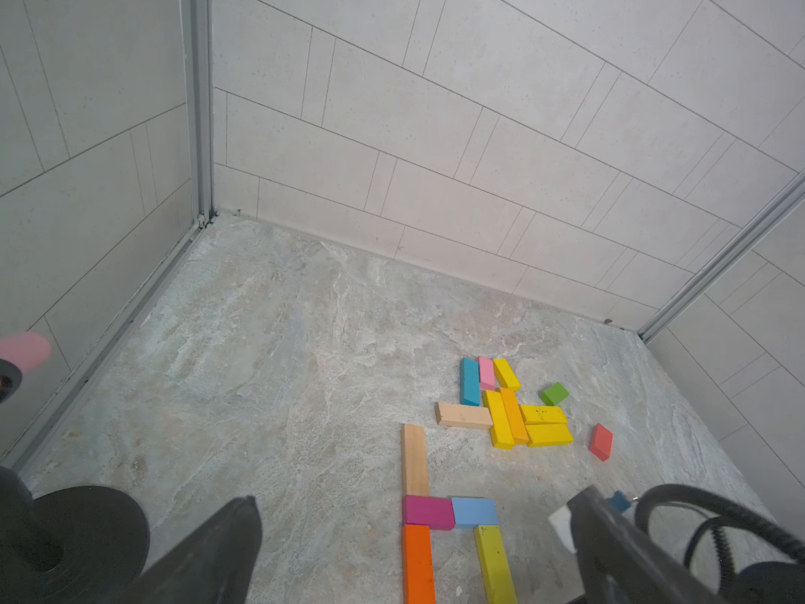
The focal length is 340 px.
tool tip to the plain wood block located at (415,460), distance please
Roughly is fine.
34cm
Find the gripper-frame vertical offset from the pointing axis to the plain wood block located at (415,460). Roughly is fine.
25cm down
